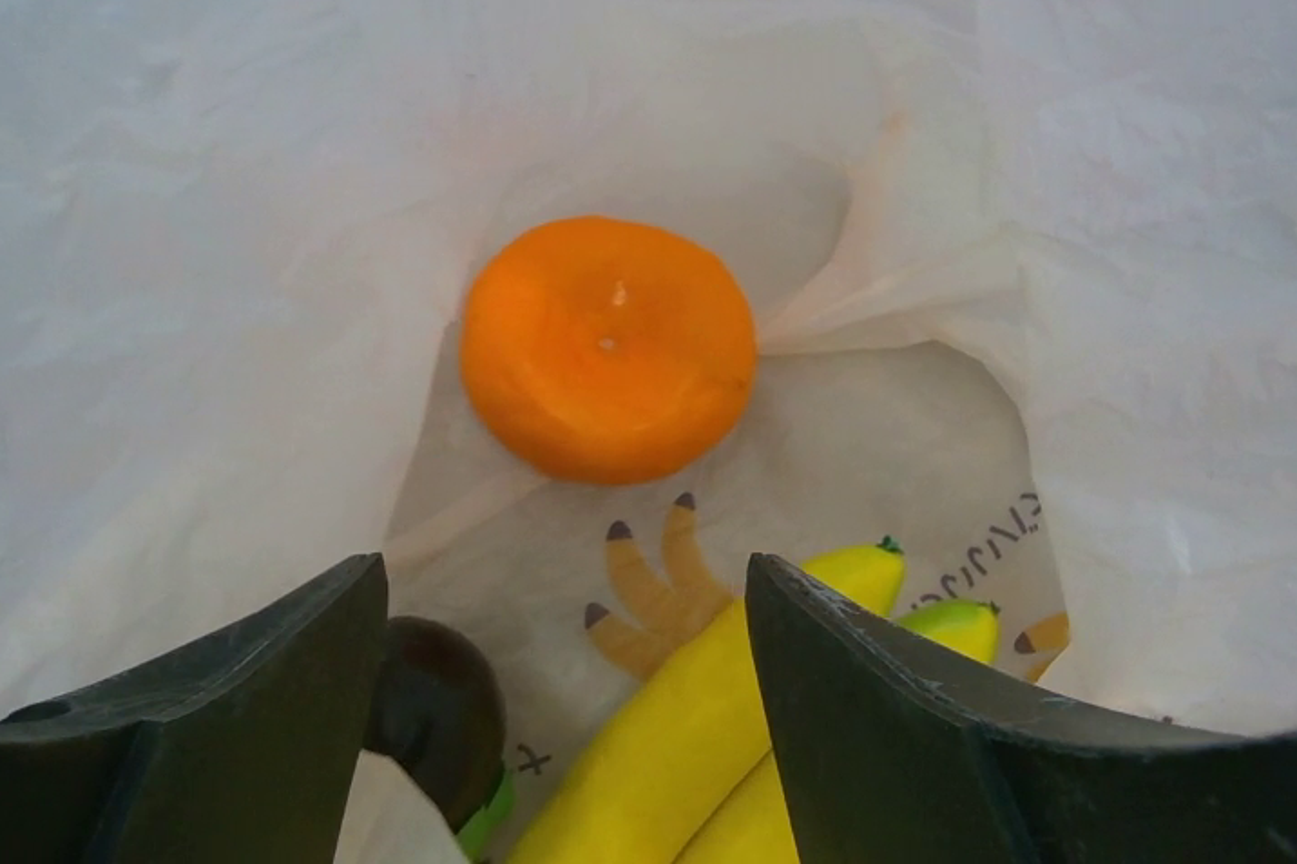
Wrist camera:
the orange est. width:
96 mm
the orange or the bananas farther away:
The orange
the small dark fruit distance from viewpoint:
193 mm
